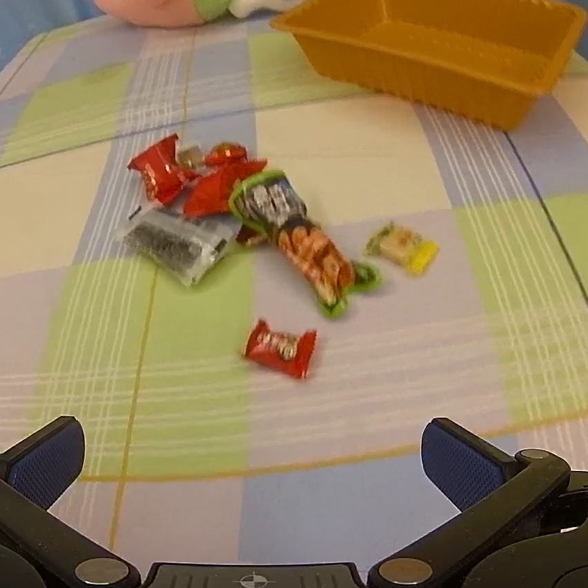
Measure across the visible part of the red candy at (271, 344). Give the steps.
Actual size: about 3.7 cm
Edge pixels: (249, 338), (311, 356)
Size in pixels = sqrt((311 - 249)^2 + (356 - 338)^2) = 65 px
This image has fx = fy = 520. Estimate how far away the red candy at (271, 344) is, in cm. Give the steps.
Depth = focal length * actual size / size in pixels = 520 * 3.7 / 65 = 29.6 cm
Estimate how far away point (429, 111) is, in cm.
43.5
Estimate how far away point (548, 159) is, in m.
0.368
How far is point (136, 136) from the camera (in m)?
0.497
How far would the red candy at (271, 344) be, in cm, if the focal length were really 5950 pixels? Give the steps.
Depth = focal length * actual size / size in pixels = 5950 * 3.7 / 65 = 338.7 cm
